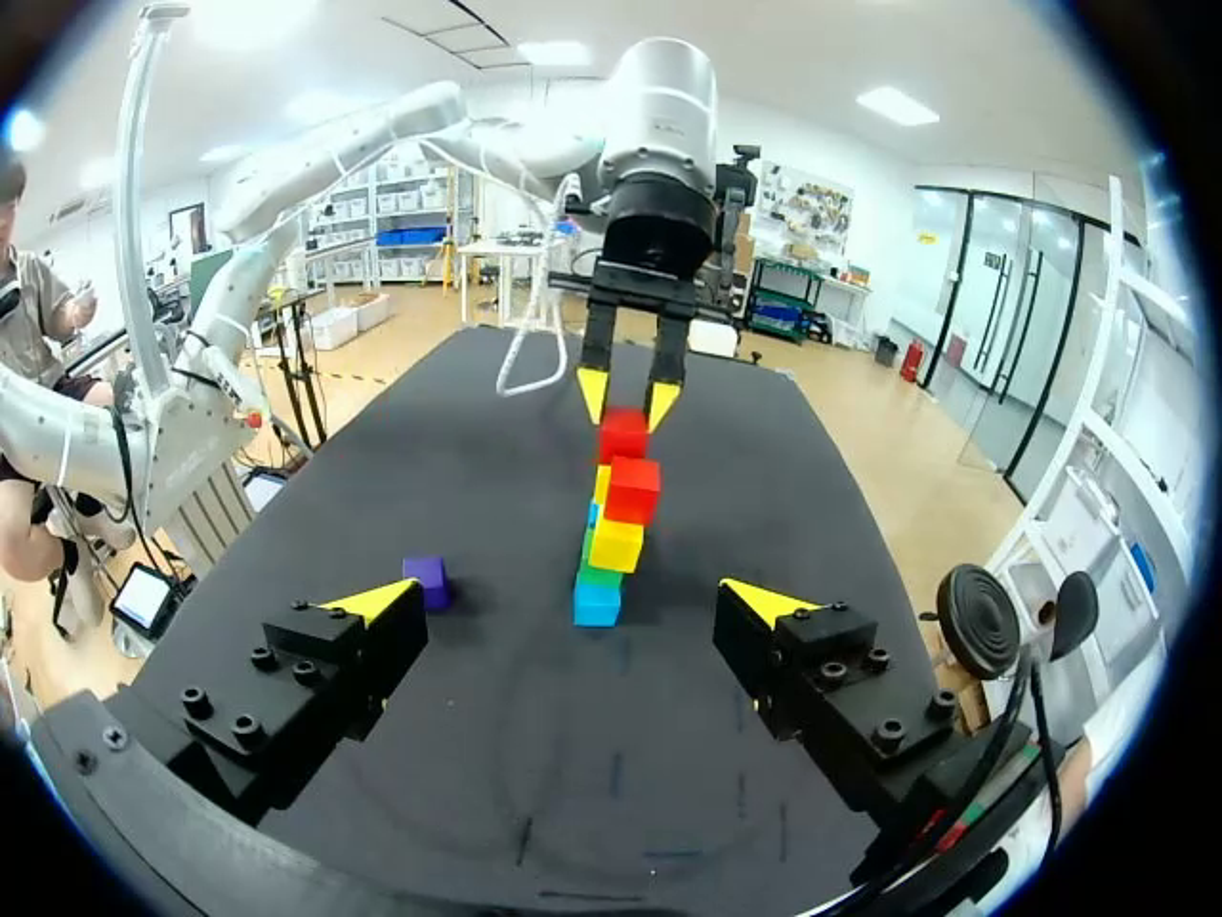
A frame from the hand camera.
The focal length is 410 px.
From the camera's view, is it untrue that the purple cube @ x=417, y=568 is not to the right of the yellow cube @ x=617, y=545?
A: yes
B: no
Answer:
B
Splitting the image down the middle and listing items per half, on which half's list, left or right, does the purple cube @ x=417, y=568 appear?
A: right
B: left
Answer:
B
